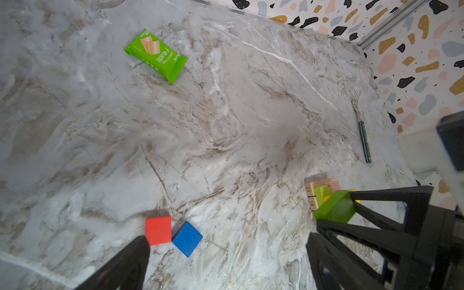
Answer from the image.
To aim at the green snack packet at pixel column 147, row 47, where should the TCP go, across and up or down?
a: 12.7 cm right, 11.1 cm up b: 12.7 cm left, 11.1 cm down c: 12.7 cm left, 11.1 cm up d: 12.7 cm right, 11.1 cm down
c: 12.7 cm left, 11.1 cm up
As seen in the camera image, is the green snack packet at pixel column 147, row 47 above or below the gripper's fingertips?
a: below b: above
b: above
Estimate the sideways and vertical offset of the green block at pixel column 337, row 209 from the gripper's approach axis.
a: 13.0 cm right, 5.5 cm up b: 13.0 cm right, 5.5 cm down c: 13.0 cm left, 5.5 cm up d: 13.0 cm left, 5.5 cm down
b: 13.0 cm right, 5.5 cm down
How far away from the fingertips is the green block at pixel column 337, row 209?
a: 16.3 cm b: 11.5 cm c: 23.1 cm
a: 16.3 cm
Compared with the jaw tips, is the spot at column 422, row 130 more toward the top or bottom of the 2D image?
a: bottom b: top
b: top
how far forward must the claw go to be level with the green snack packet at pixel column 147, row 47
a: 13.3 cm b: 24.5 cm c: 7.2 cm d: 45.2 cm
b: 24.5 cm
